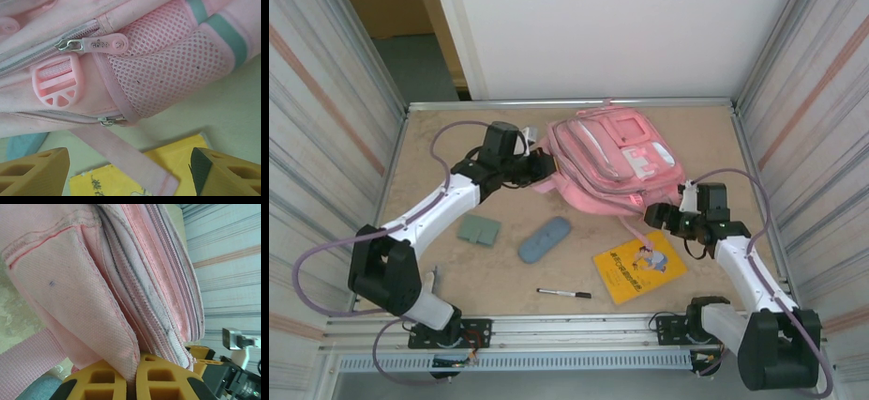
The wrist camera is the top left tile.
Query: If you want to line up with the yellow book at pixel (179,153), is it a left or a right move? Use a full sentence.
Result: To center on the yellow book at pixel (179,153), the arm must translate right.
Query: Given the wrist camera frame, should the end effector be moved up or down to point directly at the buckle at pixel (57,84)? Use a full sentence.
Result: For the fingers to point right at the buckle at pixel (57,84), the wrist-cam view says move up.
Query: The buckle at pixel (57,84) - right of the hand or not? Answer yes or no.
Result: no
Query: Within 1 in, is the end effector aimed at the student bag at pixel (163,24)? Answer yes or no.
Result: no
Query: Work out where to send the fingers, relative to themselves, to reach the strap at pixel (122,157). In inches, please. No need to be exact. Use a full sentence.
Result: Getting the fingertips onto the strap at pixel (122,157) requires moving 0 in to the left, 2 in down and 2 in forward.
